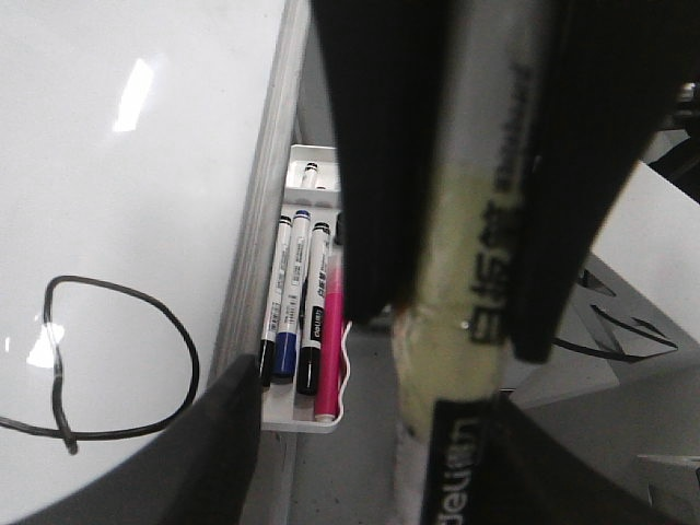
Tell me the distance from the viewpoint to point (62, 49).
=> Approx. 22.2 cm
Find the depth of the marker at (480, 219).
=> Approx. 7.5 cm
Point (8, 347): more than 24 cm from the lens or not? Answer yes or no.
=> No
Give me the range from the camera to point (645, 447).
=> Approx. 48.5 cm
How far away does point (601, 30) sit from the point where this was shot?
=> Approx. 6.5 cm
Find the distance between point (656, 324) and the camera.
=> Approx. 43.2 cm
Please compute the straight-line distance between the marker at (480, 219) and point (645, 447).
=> Approx. 51.3 cm
